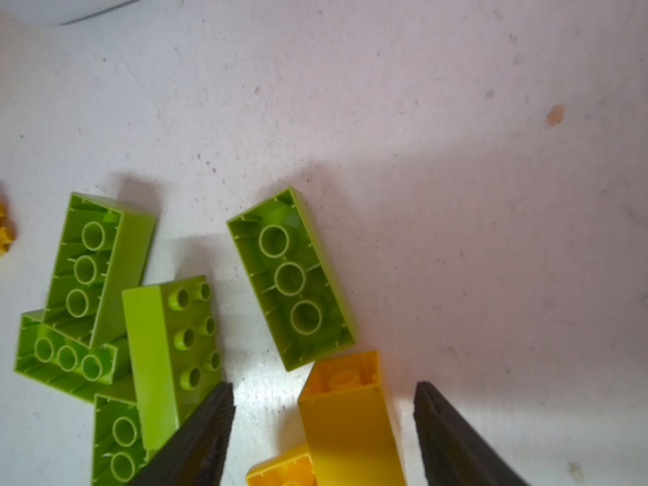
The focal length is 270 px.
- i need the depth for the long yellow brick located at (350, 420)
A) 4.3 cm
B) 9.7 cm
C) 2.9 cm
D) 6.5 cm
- B
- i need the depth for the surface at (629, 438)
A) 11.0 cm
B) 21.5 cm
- A
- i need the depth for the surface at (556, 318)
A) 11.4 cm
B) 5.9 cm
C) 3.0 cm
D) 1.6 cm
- A
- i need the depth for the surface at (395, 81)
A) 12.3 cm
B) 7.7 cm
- A
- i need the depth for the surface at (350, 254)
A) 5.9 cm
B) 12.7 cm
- B
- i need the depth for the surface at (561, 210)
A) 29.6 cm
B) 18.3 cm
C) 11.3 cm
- C
